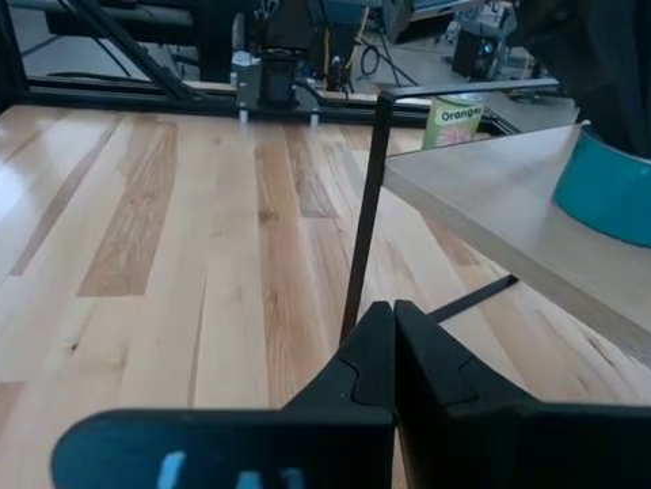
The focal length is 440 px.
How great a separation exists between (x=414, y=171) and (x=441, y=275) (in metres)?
0.199

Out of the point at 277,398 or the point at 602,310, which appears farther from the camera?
the point at 277,398

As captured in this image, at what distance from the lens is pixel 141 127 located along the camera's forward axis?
1.990ft

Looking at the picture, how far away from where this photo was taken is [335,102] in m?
0.727

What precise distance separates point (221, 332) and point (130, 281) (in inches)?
3.60

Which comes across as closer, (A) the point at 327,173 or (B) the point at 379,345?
(B) the point at 379,345

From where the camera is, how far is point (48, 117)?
60.3 centimetres

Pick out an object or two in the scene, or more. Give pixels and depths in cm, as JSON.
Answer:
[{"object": "green can", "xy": [455, 120], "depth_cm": 55.0}]

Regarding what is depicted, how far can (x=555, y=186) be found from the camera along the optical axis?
21.8 cm

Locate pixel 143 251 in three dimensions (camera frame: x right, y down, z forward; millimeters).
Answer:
(-154, 6, 380)

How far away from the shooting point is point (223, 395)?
0.269m

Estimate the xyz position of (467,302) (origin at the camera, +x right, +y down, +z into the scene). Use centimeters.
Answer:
(11.9, 4.8, 36.2)

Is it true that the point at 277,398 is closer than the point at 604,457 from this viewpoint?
No

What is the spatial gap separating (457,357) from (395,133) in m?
0.650

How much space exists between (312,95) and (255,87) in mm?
92

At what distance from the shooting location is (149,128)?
0.605 m

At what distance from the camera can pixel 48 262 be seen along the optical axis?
35.6 centimetres

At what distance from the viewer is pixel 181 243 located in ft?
1.293
